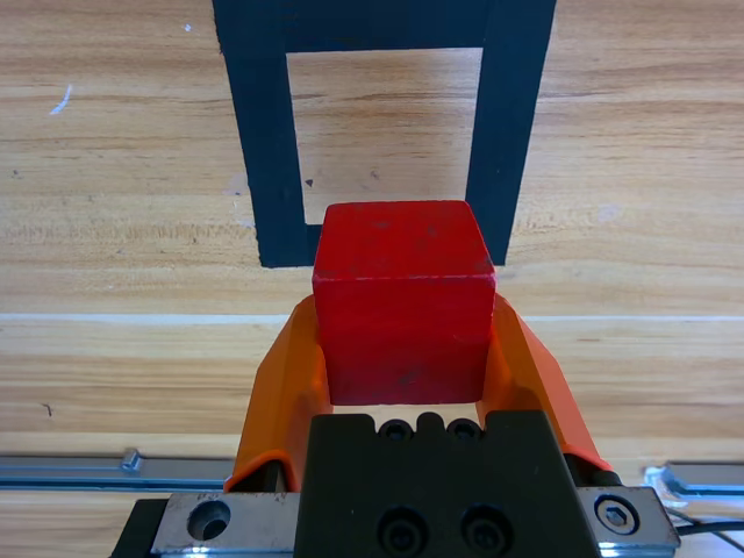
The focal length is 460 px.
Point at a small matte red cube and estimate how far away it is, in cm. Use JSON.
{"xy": [403, 276], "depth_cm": 9.7}
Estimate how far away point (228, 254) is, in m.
0.190
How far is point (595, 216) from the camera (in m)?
0.176
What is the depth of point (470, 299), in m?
0.099
